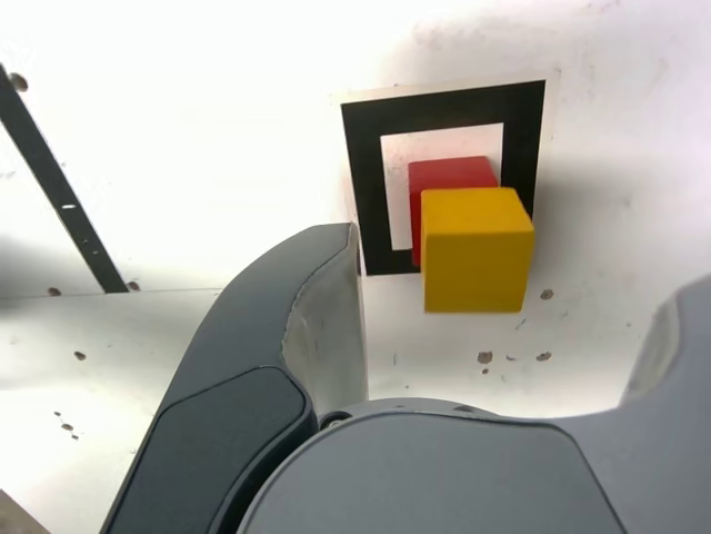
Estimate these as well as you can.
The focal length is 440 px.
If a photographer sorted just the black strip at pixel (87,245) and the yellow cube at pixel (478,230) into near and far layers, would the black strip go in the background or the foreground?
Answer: The background
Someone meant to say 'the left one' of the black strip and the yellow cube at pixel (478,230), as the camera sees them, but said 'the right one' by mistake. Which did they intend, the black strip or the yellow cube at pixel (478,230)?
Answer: The black strip
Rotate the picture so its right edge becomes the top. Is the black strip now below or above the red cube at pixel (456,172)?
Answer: Below
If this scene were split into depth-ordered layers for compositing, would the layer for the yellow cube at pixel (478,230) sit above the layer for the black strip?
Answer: Yes
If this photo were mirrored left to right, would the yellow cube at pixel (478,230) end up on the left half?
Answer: Yes
